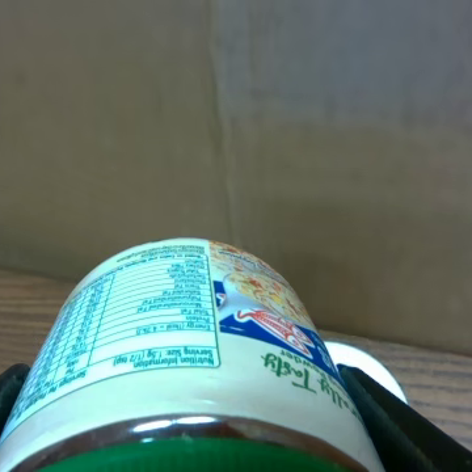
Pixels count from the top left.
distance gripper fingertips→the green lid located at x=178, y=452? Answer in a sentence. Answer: From the end effector fingertips to the green lid located at x=178, y=452 it is 3.8 cm.
